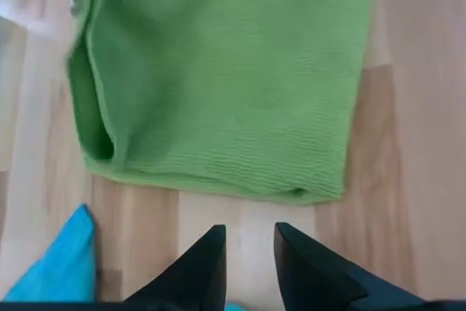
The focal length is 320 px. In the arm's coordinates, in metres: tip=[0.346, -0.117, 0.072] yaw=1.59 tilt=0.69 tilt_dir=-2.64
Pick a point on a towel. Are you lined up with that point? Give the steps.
Towel: at (225, 99)
Spot straight below the gripper: (288, 248)
Error right in the picture ≈ -0.034 m
Error up in the picture ≈ 0.097 m
Picture right, in the arm's axes = (cos(yaw), sin(yaw)) = (cos(1.59), sin(1.59)) = (-0.019, 1.000)
Picture up, in the arm's axes = (-sin(yaw), cos(yaw)) = (-1.000, -0.019)
Move = error right · picture right + error up · picture up = -0.034 · (-0.019, 1.000) + 0.097 · (-1.000, -0.019) = (-0.096, -0.036) m
Goal = tip + move = (0.346, -0.117) + (-0.096, -0.036) = (0.250, -0.153) m
Distance to move = √((-0.096)² + (-0.036)²) = 0.103 m
Lined up (within 0.02 m)? 0.103 ≥ 0.02, so no
